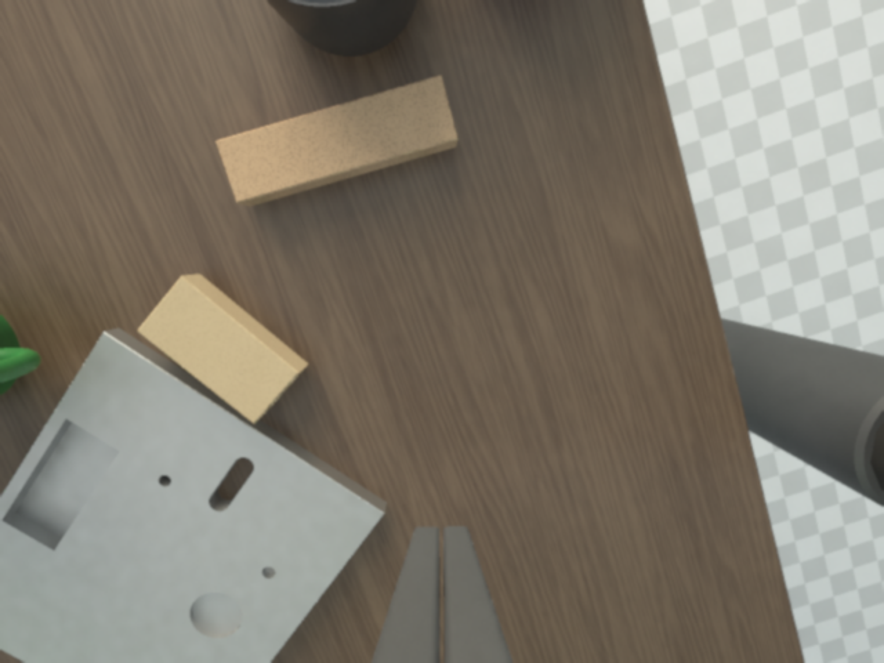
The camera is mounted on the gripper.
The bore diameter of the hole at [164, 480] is 0.007 m.
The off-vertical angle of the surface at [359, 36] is 6 deg.
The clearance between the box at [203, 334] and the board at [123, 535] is 0.007 m.
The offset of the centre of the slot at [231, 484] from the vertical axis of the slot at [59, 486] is 0.099 m.
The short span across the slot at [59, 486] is 0.034 m.
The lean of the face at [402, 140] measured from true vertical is 90 deg.
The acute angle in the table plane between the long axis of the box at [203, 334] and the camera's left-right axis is 42 deg.
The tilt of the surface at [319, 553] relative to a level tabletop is 0 deg.
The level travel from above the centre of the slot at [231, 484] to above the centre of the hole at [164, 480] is 0.039 m.
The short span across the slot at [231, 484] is 0.012 m.
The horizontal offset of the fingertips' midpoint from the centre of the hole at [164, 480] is 0.168 m.
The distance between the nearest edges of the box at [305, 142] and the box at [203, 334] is 0.048 m.
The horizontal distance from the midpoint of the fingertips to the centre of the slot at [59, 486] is 0.227 m.
